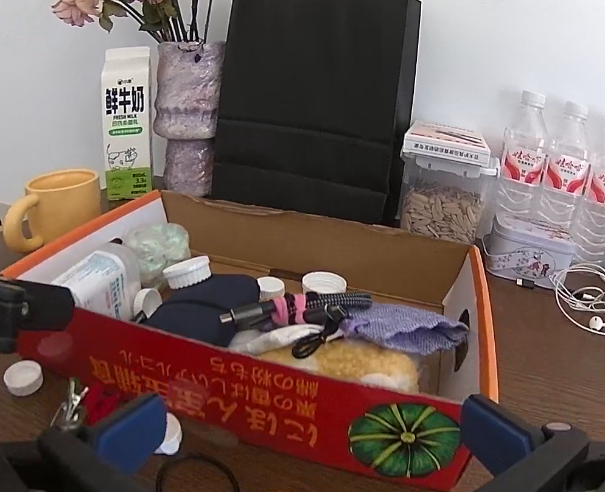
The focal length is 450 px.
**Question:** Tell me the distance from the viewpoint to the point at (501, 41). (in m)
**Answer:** 0.543

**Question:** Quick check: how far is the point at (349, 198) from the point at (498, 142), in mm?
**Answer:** 233

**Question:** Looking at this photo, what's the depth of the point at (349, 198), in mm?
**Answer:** 584

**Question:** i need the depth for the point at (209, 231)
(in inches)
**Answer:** 18.6

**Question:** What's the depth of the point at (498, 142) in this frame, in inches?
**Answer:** 23.3

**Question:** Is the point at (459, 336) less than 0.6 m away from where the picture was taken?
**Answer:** Yes.

